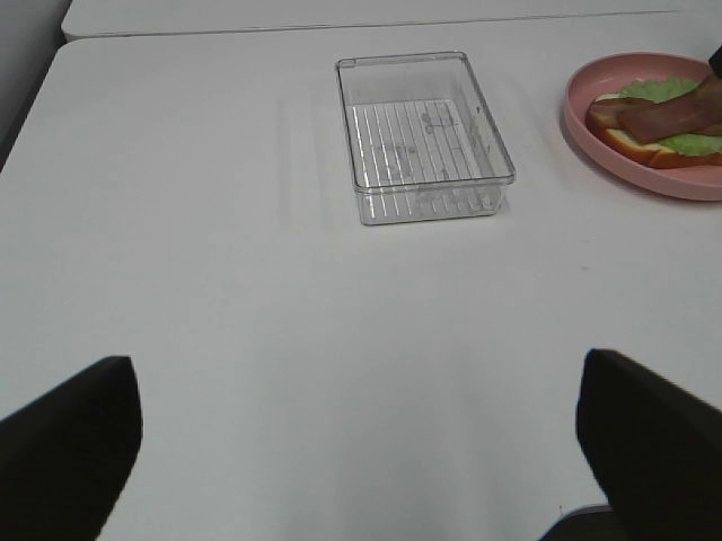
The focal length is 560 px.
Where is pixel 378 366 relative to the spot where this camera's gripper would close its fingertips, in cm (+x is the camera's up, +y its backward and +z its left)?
(-5.4, -27.1, -1.4)

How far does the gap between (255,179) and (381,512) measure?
0.308 m

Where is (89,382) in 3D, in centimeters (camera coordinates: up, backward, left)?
(-2.5, -10.2, 4.9)

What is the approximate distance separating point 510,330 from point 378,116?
0.902ft

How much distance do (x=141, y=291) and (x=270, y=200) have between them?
0.441ft

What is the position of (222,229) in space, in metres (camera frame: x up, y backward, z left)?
(0.014, -0.477, 0.116)

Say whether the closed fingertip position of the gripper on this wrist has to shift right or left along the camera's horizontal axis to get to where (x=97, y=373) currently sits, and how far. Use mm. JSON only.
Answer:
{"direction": "left", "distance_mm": 49}

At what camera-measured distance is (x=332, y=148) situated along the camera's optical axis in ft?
1.796

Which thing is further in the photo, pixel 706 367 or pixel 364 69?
pixel 364 69

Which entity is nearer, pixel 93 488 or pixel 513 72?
pixel 93 488

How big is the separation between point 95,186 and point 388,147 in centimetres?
27.5

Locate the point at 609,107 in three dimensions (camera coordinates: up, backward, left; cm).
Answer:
(13.5, -54.7, -24.4)

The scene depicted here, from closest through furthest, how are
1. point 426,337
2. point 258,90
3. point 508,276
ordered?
point 426,337 → point 508,276 → point 258,90

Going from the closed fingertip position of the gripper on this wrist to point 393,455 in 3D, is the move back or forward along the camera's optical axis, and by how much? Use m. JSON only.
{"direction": "forward", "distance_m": 0.231}

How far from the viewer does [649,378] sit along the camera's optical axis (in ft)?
0.338

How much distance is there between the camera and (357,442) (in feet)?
1.172

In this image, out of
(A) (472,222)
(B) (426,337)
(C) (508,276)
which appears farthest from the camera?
(A) (472,222)

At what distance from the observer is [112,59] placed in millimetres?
647

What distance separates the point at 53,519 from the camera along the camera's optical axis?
0.089 meters

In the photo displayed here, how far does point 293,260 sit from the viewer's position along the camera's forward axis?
1.493 feet

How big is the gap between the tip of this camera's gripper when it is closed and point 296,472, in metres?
0.252

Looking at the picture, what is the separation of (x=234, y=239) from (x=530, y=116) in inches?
13.01

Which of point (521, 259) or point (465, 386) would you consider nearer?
point (465, 386)

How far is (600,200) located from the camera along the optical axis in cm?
50.1

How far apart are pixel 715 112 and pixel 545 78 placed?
6.75 inches

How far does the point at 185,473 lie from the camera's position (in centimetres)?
34.5

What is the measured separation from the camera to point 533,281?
17.40 inches
